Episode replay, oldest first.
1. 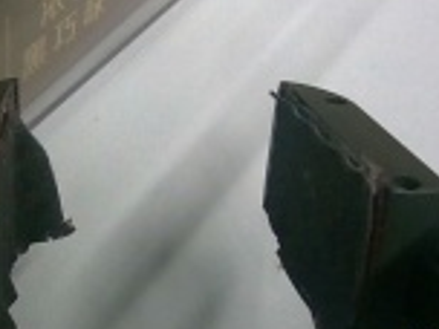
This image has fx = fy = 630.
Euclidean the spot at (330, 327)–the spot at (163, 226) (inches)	2
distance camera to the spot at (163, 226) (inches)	5
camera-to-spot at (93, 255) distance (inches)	5
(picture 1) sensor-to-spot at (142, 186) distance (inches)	5
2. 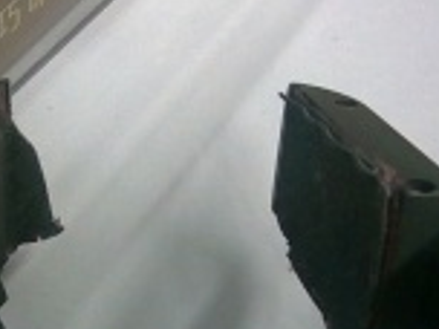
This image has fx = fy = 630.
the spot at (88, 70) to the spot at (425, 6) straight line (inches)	4
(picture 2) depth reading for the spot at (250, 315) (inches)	5
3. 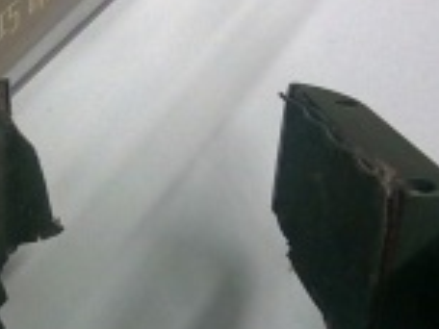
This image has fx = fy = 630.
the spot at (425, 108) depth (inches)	6
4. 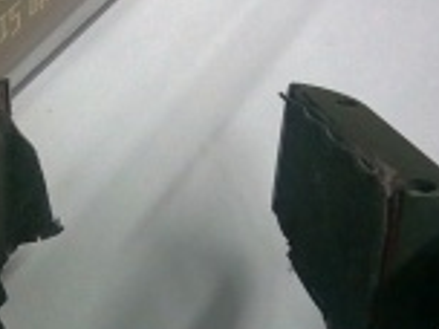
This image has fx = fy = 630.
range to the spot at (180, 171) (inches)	5
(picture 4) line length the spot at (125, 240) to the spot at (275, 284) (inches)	1
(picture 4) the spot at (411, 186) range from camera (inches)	3
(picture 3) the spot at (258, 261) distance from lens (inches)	5
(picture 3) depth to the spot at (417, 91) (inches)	6
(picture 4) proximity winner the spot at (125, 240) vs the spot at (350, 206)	spot at (350, 206)
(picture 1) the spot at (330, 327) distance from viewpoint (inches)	3
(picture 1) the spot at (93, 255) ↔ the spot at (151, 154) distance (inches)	1
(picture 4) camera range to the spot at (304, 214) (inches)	3
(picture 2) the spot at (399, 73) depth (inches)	6
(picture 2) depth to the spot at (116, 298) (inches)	4
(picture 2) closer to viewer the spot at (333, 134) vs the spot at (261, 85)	spot at (333, 134)
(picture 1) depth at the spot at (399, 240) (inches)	3
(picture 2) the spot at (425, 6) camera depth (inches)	7
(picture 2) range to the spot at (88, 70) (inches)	5
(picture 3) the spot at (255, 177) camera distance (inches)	5
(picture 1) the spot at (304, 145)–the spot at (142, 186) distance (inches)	2
